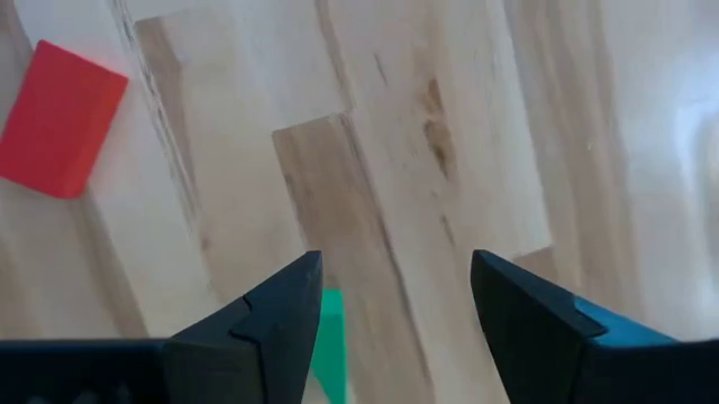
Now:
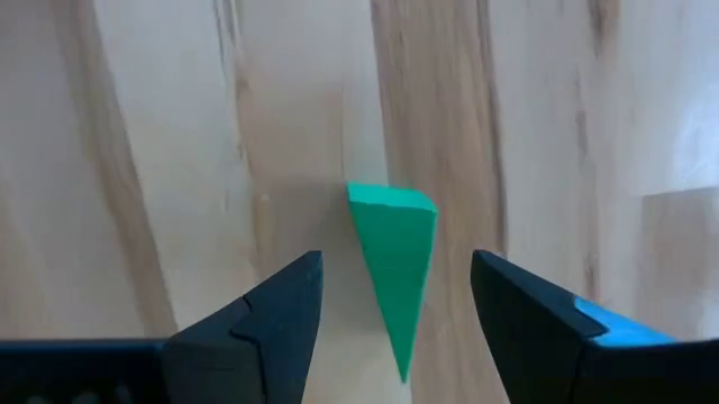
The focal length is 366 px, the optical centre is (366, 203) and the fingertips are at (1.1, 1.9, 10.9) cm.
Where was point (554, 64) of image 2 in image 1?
[417, 187]
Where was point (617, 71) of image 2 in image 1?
[462, 184]
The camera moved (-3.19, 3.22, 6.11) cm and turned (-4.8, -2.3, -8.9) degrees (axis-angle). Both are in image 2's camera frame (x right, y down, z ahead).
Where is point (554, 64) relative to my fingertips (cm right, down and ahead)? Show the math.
In image 1: (417, 187)
Lens distortion: small
Corrected for the turn = (417, 187) rotated by (4.8, 2.3, 8.9) degrees = (437, 165)
Disparity in x = 437 − 554 = -117 px
Pixels from centre = 437 − 366 = 71 px
Depth = (focal length × move right − pixels from centre × move ahead) / disparity = (366 × (-3.19) − 71 × 6.11) / (-117) = (-1167.54 − 433.81) / (-117) = -1601.35 / (-117) = 13.7 cm
Right of the camera = (x − centre x) × depth / focal length = (554 − 366) × 13.7 / 366 = 7.0 cm
Down from the camera = (y − centre y) × depth / focal length = (64 − 203) × 13.7 / 366 = -5.2 cm
From the fingertips = (right, down, depth) − fingertips = (7.0, -5.2, 13.7) − (1.1, 1.9, 10.9) = (5.9, -7.1, 2.8) cm
If I closed now, would that point be between the fingertips? no
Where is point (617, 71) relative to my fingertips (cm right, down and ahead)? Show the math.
In image 1: (462, 184)
Lens distortion: small
Corrected for the turn = (462, 184) rotated by (4.8, 2.3, 8.9) degrees = (483, 169)
Disparity in x = 483 − 617 = -134 px
Pixels from centre = 483 − 366 = 117 px
Depth = (focal length × move right − pixels from centre × move ahead) / disparity = (366 × (-3.19) − 117 × 6.11) / (-134) = (-1167.54 − 714.87) / (-134) = -1882.41 / (-134) = 14.0 cm
Right of the camera = (x − centre x) × depth / focal length = (617 − 366) × 14.0 / 366 = 9.6 cm
Down from the camera = (y − centre y) × depth / focal length = (71 − 203) × 14.0 / 366 = -5.0 cm
From the fingertips = (right, down, depth) − fingertips = (9.6, -5.0, 14.0) − (1.1, 1.9, 10.9) = (8.5, -6.9, 3.1) cm
If I closed now, would that point be between the fingertips? no
